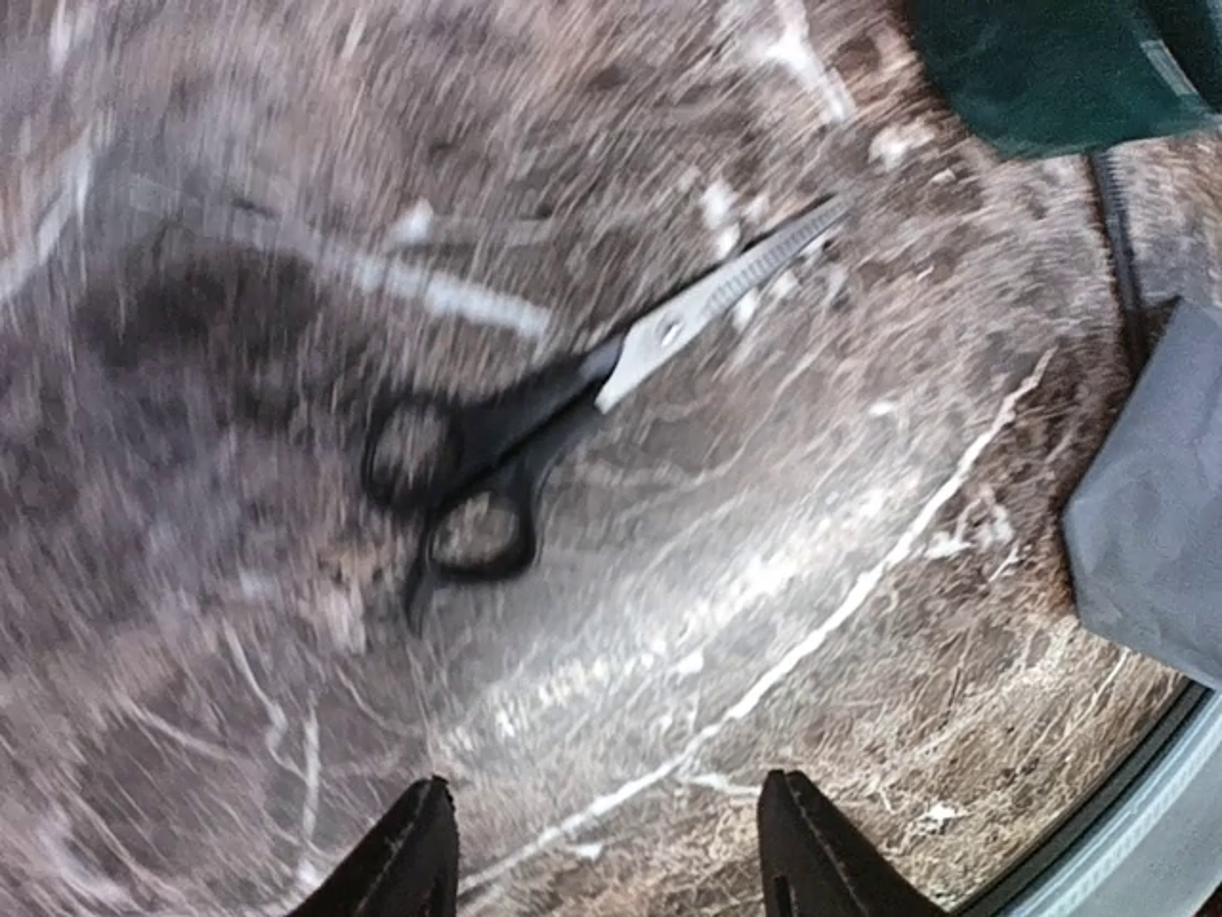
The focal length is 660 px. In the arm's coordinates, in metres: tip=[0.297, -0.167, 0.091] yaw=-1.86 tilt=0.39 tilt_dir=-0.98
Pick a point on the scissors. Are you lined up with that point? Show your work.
Scissors: at (478, 486)
Where the gripper would land: (532, 633)
Offset right in the image: about -0.012 m
Offset up in the image: about 0.040 m
Image right, in the arm's axes = (cos(yaw), sin(yaw)) = (cos(-1.86), sin(-1.86)) = (-0.285, -0.958)
Image up, in the arm's axes = (-sin(yaw), cos(yaw)) = (0.958, -0.285)
Move = offset right * image right + offset up * image up = -0.012 * (-0.285, -0.958) + 0.040 * (0.958, -0.285) = (0.042, 0.000) m
New position = tip + move = (0.297, -0.167) + (0.042, 0.000) = (0.339, -0.167) m
Length of the move = sqrt(0.042^2 + 0.000^2) = 0.042 m
Lined up (within 0.02 m)? 0.042 >= 0.02, so no
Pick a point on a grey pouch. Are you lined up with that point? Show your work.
Grey pouch: at (1142, 514)
Where the gripper would land: (532, 633)
Offset right in the image: about 0.206 m
Offset up in the image: about 0.021 m
Image right, in the arm's axes = (cos(yaw), sin(yaw)) = (cos(-1.86), sin(-1.86)) = (-0.285, -0.958)
Image up, in the arm's axes = (-sin(yaw), cos(yaw)) = (0.958, -0.285)
Move = offset right * image right + offset up * image up = 0.206 * (-0.285, -0.958) + 0.021 * (0.958, -0.285) = (-0.039, -0.203) m
New position = tip + move = (0.297, -0.167) + (-0.039, -0.203) = (0.258, -0.370) m
Length of the move = sqrt((-0.039)^2 + (-0.203)^2) = 0.207 m
Lined up (within 0.02 m)? 0.207 >= 0.02, so no
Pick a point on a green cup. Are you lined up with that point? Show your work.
Green cup: at (1051, 77)
Where the gripper would land: (532, 633)
Offset right in the image: about 0.138 m
Offset up in the image: about 0.152 m
Image right, in the arm's axes = (cos(yaw), sin(yaw)) = (cos(-1.86), sin(-1.86)) = (-0.285, -0.958)
Image up, in the arm's axes = (-sin(yaw), cos(yaw)) = (0.958, -0.285)
Move = offset right * image right + offset up * image up = 0.138 * (-0.285, -0.958) + 0.152 * (0.958, -0.285) = (0.106, -0.176) m
New position = tip + move = (0.297, -0.167) + (0.106, -0.176) = (0.403, -0.343) m
Length of the move = sqrt(0.106^2 + (-0.176)^2) = 0.205 m
Lined up (within 0.02 m)? 0.205 >= 0.02, so no
